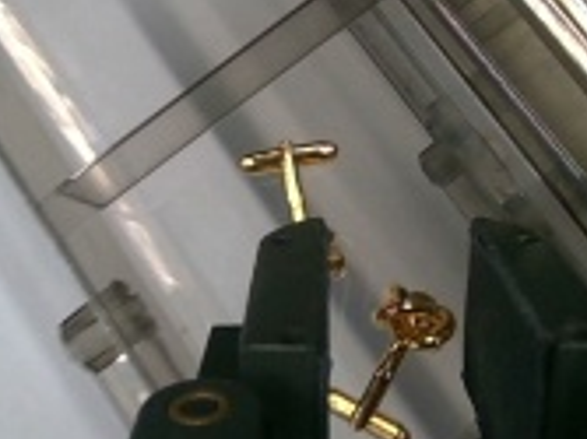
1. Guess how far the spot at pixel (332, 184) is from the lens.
0.209 m, roughly.
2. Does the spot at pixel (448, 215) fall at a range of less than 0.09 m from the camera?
No
